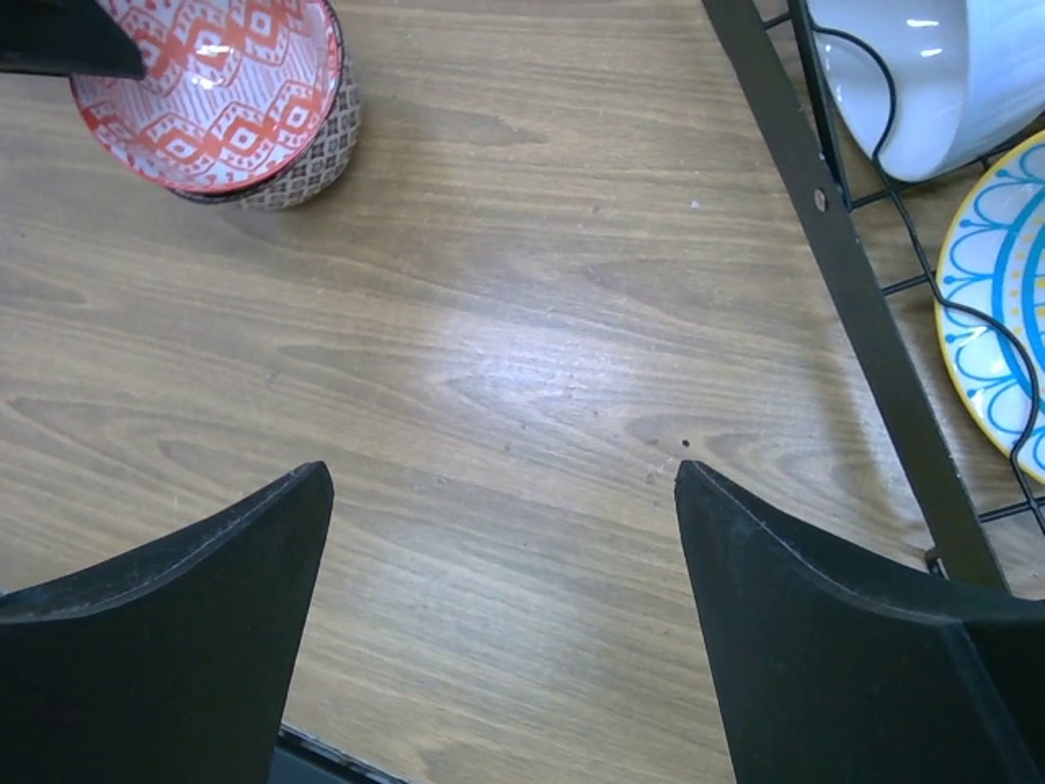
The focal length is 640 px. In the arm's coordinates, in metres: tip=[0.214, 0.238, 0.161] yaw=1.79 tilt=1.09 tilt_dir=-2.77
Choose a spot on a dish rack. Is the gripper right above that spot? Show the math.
Dish rack: pixel (807, 147)
Where the gripper would land: (607, 499)
Offset right in the picture ≈ 0.085 m
Offset up in the picture ≈ 0.115 m
Picture right, in the arm's axes = (cos(yaw), sin(yaw)) = (cos(1.79), sin(1.79)) = (-0.217, 0.976)
Picture up, in the arm's axes = (-sin(yaw), cos(yaw)) = (-0.976, -0.217)
Move = offset right × picture right + offset up × picture up = 0.085 × (-0.217, 0.976) + 0.115 × (-0.976, -0.217) = (-0.131, 0.058) m
New position = tip + move = (0.214, 0.238) + (-0.131, 0.058) = (0.083, 0.296) m
Distance to move = √((-0.131)² + 0.058²) = 0.143 m
Lined up (within 0.02 m)? 0.143 ≥ 0.02, so no
